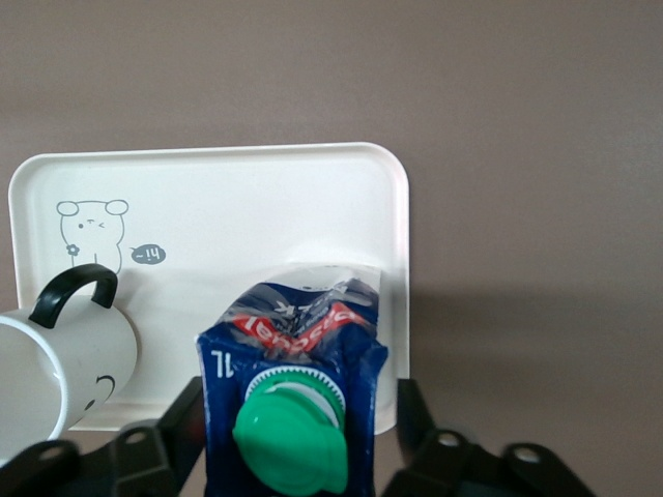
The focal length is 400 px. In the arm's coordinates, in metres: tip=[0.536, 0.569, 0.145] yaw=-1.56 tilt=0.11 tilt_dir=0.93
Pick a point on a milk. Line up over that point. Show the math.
Milk: pixel (294, 388)
Spot straight below the gripper: (307, 395)
Offset right in the picture ≈ 0.004 m
Offset up in the picture ≈ 0.021 m
Picture right, in the arm's axes = (cos(yaw), sin(yaw)) = (cos(-1.56), sin(-1.56)) = (0.011, -1.000)
Picture up, in the arm's axes = (-sin(yaw), cos(yaw)) = (1.000, 0.011)
Move = offset right · picture right + offset up · picture up = 0.004 · (0.011, -1.000) + 0.021 · (1.000, 0.011) = (0.021, -0.004) m
Target = tip + move = (0.536, 0.569) + (0.021, -0.004) = (0.557, 0.565) m
Length of the move = √(0.021² + (-0.004)²) = 0.021 m
Lined up before moving (within 0.02 m)? 0.021 ≥ 0.02, so no
